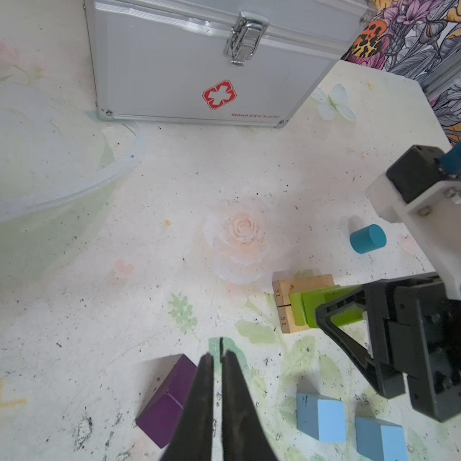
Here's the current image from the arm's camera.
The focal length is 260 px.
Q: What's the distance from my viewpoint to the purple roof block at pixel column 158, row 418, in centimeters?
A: 19.5cm.
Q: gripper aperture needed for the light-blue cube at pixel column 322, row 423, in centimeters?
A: 4.2cm.
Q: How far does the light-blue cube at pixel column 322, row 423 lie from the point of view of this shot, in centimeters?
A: 22.6cm.
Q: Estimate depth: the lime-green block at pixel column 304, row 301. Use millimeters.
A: 252mm.
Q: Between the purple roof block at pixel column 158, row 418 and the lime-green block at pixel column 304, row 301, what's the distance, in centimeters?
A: 15.5cm.
